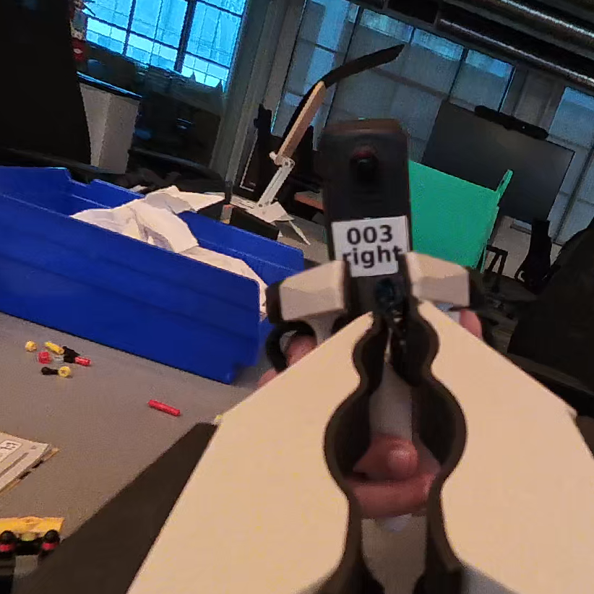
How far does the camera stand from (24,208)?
1.707ft

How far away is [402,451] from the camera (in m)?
0.225

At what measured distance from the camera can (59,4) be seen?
1.628 metres

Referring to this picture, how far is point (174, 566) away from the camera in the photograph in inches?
2.83

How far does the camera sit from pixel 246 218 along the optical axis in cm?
115.9

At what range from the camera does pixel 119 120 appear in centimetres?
554.3

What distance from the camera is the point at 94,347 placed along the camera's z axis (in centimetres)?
53.9
